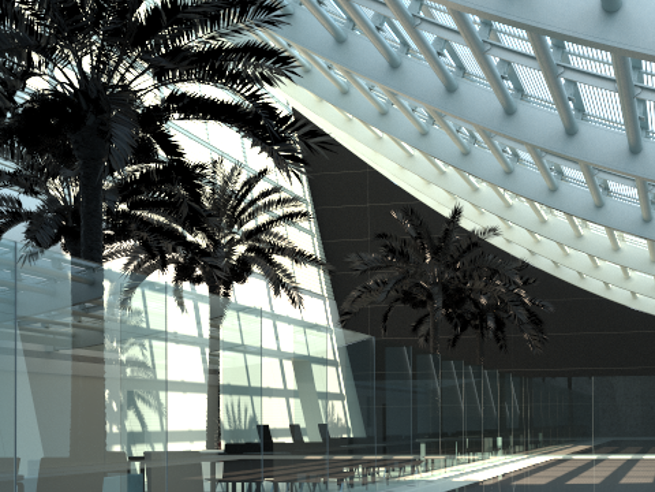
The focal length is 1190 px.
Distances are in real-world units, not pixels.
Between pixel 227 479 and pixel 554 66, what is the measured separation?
6.16 m

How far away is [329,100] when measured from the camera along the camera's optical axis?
25029 mm

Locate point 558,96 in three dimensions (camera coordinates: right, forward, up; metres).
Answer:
(2.95, 15.34, 1.88)

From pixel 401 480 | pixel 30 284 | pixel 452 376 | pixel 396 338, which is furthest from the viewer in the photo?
pixel 396 338

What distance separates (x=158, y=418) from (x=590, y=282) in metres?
31.0

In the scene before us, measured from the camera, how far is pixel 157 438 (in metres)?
11.8

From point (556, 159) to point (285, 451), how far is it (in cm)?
792

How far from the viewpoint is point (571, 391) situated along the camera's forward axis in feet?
131

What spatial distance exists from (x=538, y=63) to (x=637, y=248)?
49.5ft

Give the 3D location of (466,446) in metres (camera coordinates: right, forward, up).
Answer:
(3.35, 28.36, -4.84)

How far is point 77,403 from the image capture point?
1028 centimetres

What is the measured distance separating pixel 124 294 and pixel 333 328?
6988 mm

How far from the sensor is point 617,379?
39.4 m

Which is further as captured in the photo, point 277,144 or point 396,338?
point 396,338

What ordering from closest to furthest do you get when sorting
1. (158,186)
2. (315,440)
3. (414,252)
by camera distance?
(315,440) → (158,186) → (414,252)

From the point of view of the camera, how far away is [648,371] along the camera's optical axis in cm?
4042

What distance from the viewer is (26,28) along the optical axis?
12.5 meters

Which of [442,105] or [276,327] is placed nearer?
[276,327]

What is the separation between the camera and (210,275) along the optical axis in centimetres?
2505

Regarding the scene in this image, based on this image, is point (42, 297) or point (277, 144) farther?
point (277, 144)

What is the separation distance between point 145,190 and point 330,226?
83.8 ft

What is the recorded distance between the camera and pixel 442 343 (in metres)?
42.6

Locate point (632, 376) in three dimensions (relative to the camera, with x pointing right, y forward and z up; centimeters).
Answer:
(1021, 3927, -436)
